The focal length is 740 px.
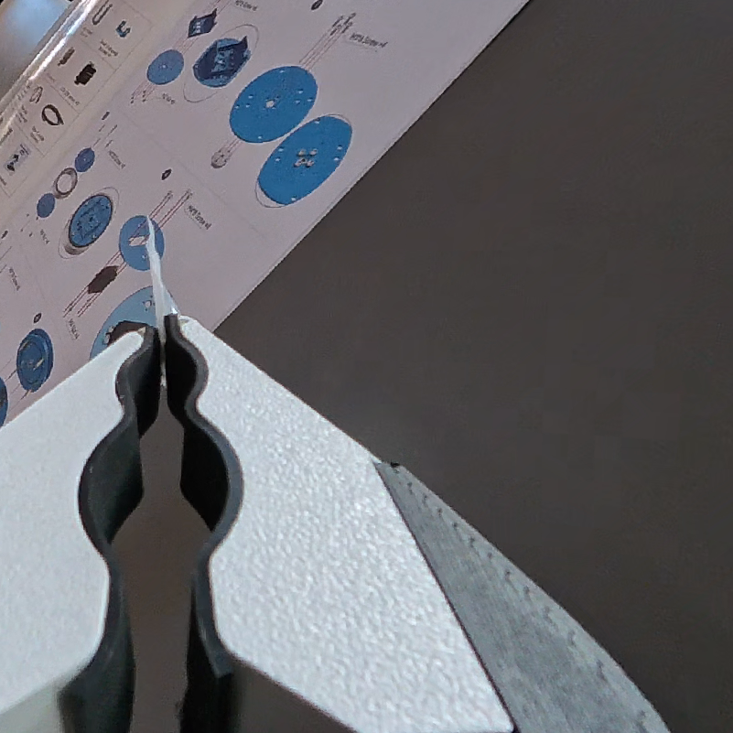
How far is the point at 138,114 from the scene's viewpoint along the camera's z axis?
332 millimetres

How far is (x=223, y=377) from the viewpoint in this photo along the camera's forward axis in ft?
0.367

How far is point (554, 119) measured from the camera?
0.193 metres

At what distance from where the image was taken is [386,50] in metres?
0.247

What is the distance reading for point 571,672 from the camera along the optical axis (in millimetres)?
77

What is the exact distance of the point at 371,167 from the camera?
0.220 metres

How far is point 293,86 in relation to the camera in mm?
269
